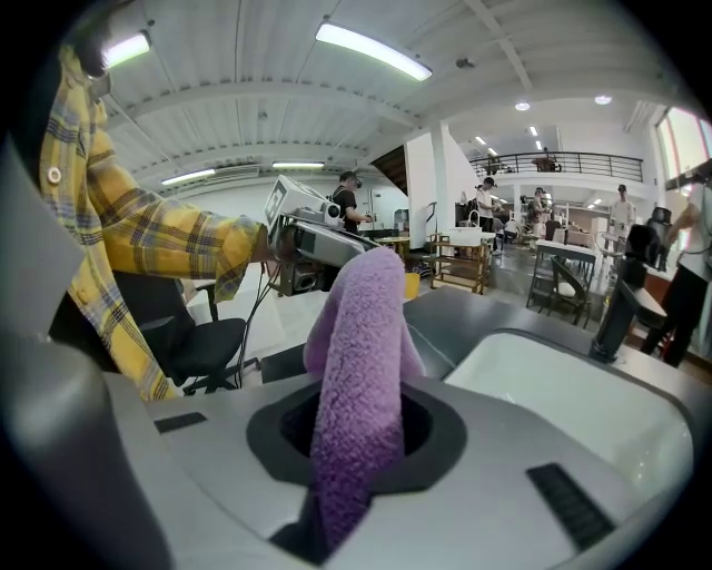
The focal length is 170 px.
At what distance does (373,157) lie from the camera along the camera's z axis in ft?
11.62

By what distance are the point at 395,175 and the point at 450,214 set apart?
2.66 meters

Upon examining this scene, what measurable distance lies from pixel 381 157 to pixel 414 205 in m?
1.79

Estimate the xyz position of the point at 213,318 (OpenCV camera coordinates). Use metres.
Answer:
(-1.027, 0.237, 0.944)

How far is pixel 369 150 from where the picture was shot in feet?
11.19

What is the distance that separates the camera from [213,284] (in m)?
0.96

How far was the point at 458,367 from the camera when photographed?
7.44 inches

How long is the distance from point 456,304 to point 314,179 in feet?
17.17

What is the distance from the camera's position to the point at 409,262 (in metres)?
3.21

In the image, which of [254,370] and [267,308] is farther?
[267,308]

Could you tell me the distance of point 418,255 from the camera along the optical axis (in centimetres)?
308.0

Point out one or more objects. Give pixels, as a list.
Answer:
- fuzzy purple cloth (362, 367)

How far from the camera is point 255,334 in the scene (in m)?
1.36

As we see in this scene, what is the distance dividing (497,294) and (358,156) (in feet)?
13.61

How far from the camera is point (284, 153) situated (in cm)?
277.4

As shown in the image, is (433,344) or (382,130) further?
(382,130)

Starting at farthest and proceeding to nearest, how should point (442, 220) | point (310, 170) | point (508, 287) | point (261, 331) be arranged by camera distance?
point (310, 170) → point (442, 220) → point (508, 287) → point (261, 331)

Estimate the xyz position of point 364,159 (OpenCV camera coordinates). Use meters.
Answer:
(0.116, -3.165, 3.662)
